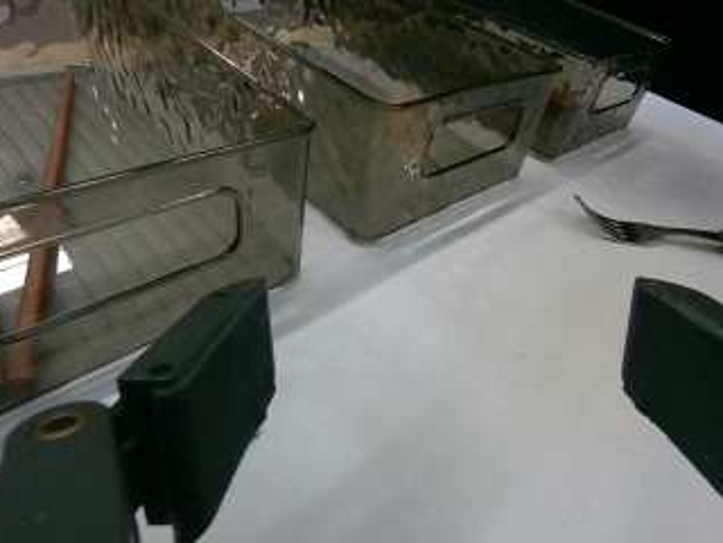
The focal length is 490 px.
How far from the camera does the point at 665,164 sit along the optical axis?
388 millimetres

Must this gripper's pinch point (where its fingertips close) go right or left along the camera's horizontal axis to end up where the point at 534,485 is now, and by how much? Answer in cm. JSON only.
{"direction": "right", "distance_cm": 4.1}

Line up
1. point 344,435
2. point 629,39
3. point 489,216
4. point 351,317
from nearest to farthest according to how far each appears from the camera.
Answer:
point 344,435
point 351,317
point 489,216
point 629,39

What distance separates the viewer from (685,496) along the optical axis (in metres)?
0.170

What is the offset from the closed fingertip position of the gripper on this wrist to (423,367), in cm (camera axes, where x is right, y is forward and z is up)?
(0.5, 9.0, -3.2)

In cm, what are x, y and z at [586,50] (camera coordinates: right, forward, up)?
(21.0, 43.8, 20.6)

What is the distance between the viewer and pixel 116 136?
29.9cm

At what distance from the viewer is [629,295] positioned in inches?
9.97

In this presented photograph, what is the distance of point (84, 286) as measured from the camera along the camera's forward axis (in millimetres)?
194

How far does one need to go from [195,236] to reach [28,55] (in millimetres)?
259

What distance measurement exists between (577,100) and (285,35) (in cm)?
26.7

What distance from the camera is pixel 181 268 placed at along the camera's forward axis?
18.2cm

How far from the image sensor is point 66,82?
33.8 cm

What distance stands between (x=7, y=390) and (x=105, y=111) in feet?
0.695

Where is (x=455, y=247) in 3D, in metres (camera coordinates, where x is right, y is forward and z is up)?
(0.052, 0.265, 0.013)

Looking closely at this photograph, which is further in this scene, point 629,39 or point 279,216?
point 629,39

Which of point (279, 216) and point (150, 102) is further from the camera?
point (150, 102)

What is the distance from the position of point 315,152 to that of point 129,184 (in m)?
0.119

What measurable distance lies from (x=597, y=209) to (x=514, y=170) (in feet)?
0.204

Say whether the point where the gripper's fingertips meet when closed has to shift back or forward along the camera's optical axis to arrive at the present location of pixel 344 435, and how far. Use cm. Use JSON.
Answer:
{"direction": "forward", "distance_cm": 6.3}

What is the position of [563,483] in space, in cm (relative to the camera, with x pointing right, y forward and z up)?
(7.3, 16.9, -7.6)

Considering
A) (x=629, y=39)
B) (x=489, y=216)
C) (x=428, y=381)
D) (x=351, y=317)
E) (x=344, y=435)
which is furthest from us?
(x=629, y=39)

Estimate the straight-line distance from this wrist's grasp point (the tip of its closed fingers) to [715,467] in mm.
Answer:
58

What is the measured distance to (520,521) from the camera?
15.8 cm

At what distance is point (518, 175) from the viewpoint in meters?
0.336

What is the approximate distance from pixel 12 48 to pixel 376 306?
0.296 m

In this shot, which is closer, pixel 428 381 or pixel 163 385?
pixel 163 385
